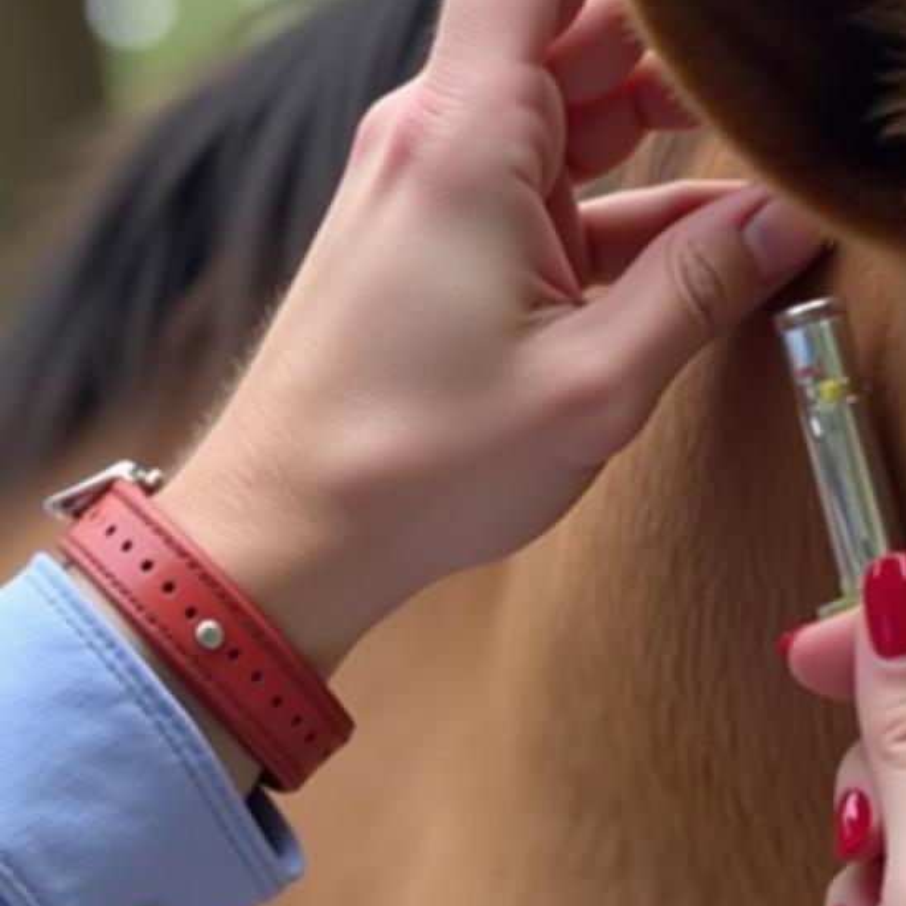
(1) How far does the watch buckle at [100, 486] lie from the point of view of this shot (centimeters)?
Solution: 67.3 centimeters or so.
